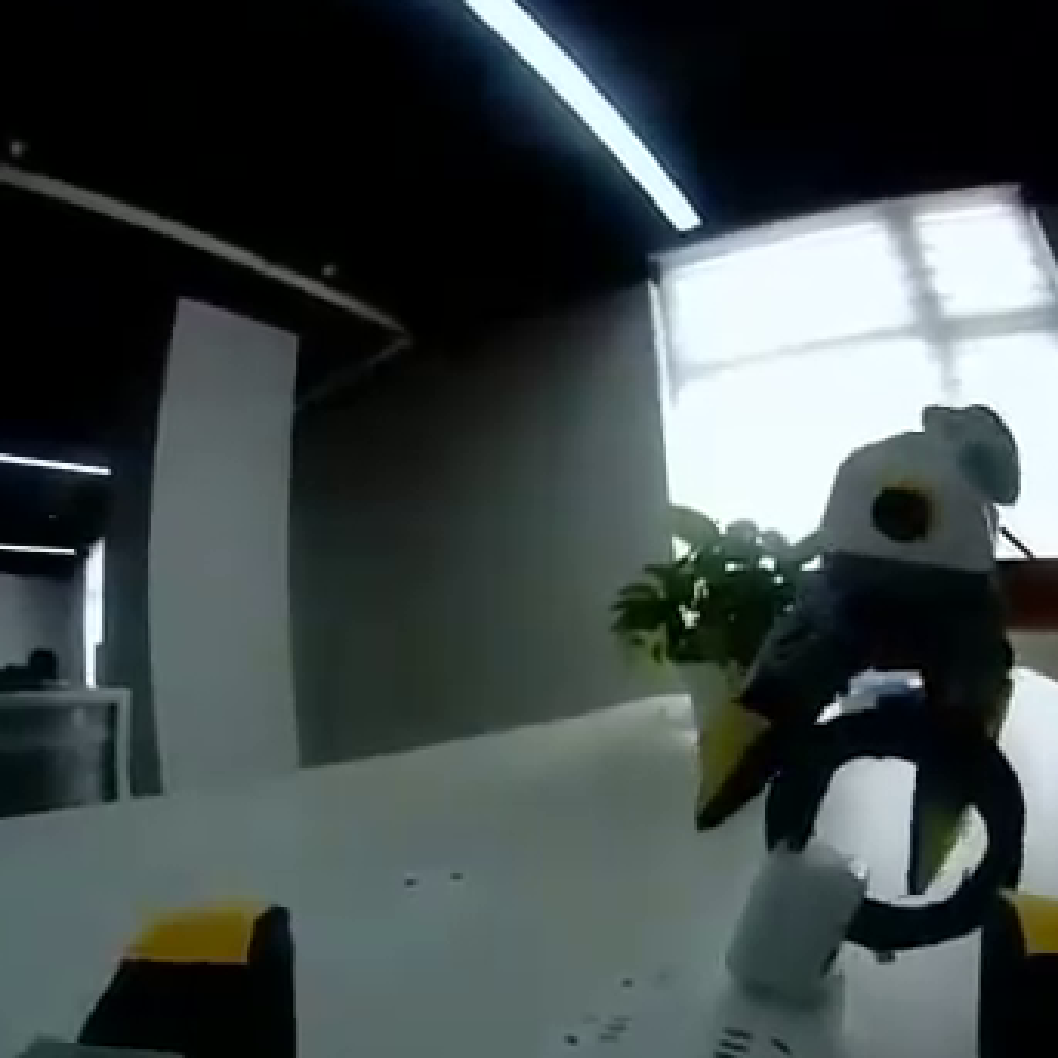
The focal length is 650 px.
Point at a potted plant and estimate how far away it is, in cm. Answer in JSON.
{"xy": [698, 612], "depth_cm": 97.1}
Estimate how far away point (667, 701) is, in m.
1.672
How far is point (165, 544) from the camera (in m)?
1.988
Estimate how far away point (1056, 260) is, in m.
1.790
